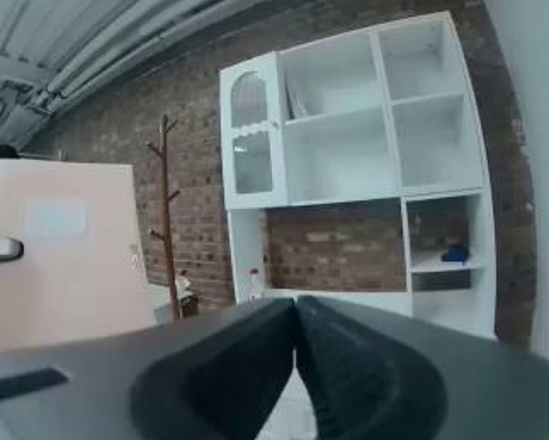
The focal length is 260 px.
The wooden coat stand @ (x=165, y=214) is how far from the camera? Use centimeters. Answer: 115.5cm.
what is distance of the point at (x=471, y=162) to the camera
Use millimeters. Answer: 735mm.
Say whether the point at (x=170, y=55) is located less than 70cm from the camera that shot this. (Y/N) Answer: N.
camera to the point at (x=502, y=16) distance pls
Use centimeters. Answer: 64.9cm.
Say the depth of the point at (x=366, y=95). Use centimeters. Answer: 101.3cm.
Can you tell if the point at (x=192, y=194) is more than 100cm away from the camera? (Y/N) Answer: Y.
